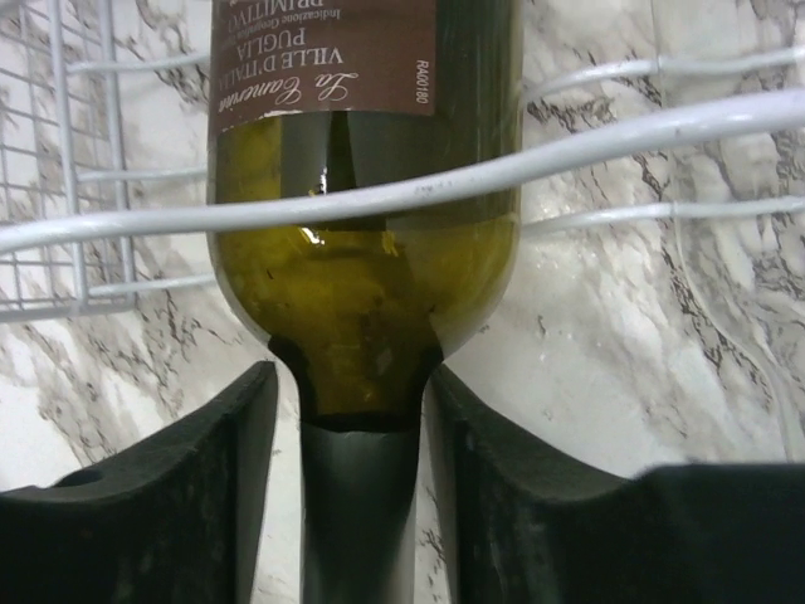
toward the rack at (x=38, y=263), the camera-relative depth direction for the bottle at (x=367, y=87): farther
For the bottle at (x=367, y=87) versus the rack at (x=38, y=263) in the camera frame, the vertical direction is up.
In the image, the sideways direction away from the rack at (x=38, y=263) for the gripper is right.
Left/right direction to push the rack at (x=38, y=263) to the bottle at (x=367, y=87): right.
